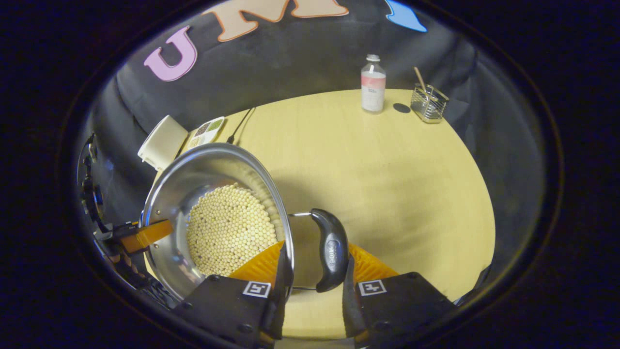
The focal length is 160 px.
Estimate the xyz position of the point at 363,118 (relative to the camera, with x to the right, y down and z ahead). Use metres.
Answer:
(0.144, -0.184, 0.379)

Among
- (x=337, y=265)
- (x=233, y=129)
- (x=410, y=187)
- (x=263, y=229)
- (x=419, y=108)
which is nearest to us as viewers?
(x=337, y=265)

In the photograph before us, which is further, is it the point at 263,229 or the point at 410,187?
the point at 410,187

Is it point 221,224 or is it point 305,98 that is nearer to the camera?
point 221,224

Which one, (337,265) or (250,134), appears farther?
(250,134)

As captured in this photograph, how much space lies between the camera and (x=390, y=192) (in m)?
0.27

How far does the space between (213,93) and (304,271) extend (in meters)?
0.66

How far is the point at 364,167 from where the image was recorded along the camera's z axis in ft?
1.00

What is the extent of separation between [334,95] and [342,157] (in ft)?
1.01

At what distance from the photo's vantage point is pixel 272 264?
95mm

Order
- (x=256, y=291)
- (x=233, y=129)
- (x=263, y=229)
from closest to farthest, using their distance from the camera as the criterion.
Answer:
(x=256, y=291) < (x=263, y=229) < (x=233, y=129)

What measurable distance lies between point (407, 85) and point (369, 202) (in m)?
0.55

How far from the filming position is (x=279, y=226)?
0.17 meters

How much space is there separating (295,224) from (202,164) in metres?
0.20

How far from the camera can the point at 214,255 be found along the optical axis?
0.571 ft

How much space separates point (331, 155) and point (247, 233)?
244 mm

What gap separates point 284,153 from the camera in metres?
0.36

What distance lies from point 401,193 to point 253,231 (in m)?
0.27

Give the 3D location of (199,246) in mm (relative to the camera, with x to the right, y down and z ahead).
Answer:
(-183, 128, 183)

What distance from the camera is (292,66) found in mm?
369

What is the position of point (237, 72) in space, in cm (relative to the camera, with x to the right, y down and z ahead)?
(-24.0, -39.3, 35.2)

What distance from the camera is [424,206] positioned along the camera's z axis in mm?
236

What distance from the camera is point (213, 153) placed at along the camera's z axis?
16.9 centimetres
